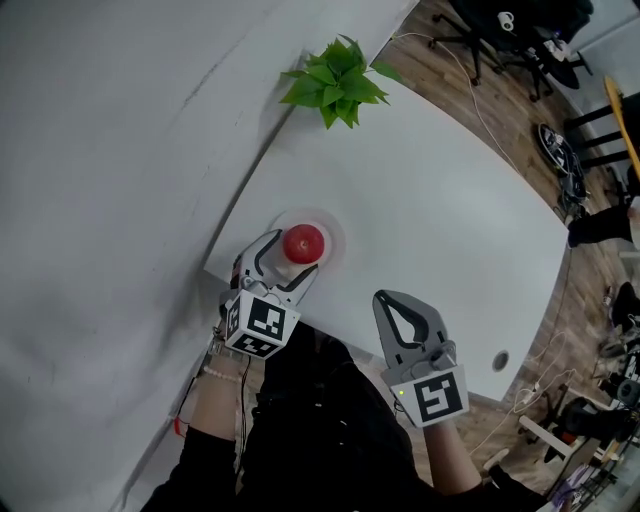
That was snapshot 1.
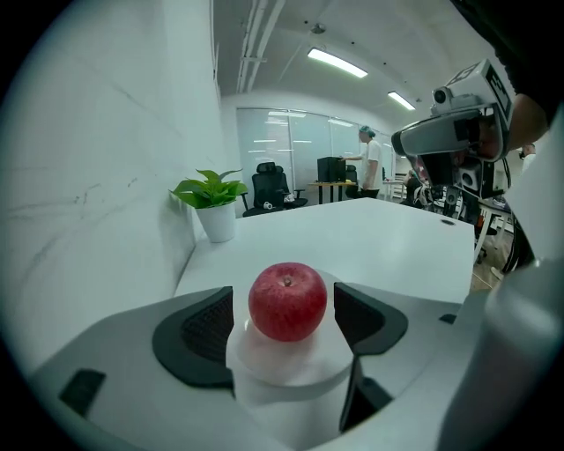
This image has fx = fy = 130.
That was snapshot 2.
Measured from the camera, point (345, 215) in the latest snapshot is 0.5 meters away.
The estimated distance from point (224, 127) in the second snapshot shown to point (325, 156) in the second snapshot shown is 2.4 meters.
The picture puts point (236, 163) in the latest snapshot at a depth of 2.4 meters.
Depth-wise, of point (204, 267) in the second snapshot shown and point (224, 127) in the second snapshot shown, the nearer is point (204, 267) in the second snapshot shown.
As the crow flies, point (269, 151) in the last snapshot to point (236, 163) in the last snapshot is 0.7 meters.
